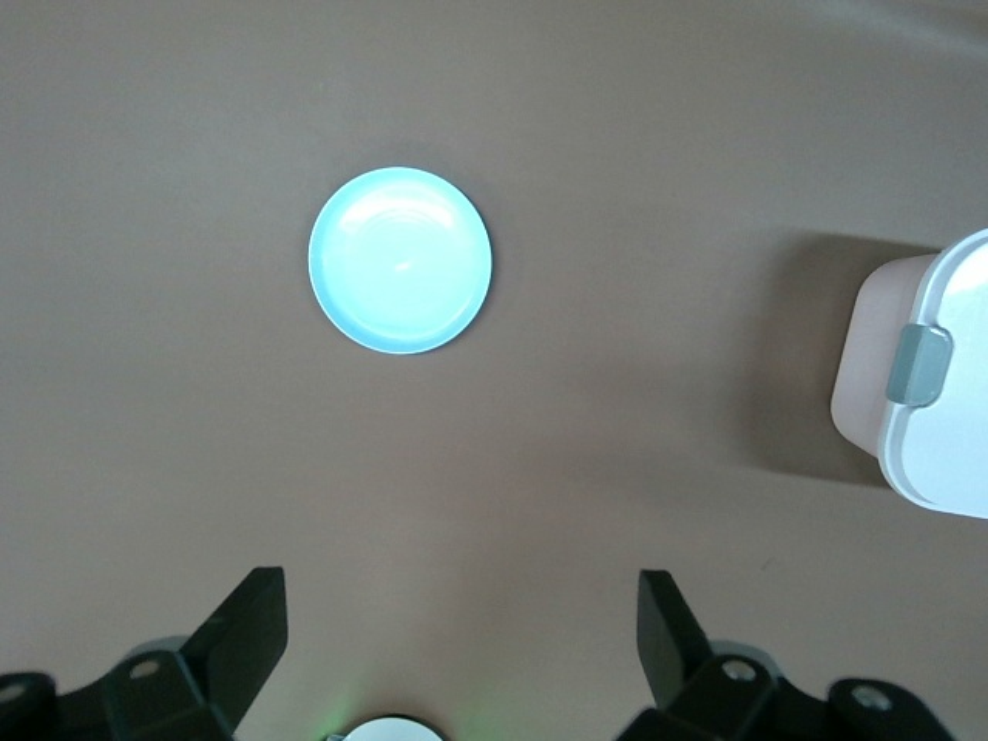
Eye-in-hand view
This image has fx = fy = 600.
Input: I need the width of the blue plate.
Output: 0.186 meters
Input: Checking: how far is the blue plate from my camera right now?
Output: 0.612 meters
